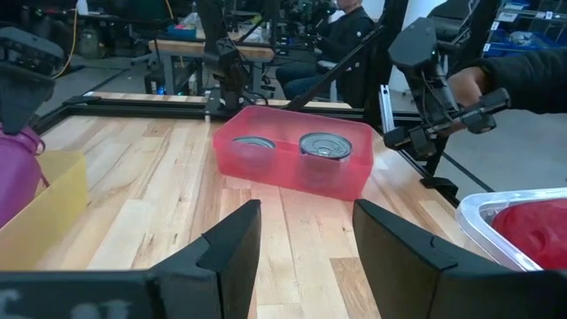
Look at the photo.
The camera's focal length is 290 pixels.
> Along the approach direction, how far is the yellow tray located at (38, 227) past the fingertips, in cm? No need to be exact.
16 cm.
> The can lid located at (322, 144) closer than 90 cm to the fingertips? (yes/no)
Yes.
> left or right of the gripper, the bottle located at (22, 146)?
Left.
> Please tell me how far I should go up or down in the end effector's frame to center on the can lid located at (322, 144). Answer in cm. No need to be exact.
Down 8 cm.
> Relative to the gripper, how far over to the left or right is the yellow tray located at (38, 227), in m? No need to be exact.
Left 0.27 m.
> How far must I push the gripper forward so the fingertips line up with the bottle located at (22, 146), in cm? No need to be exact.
20 cm.
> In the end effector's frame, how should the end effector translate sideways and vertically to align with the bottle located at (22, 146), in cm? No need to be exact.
Left 30 cm, down 4 cm.
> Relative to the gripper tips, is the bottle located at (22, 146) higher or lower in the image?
Higher.
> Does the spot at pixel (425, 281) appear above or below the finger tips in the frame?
Below.
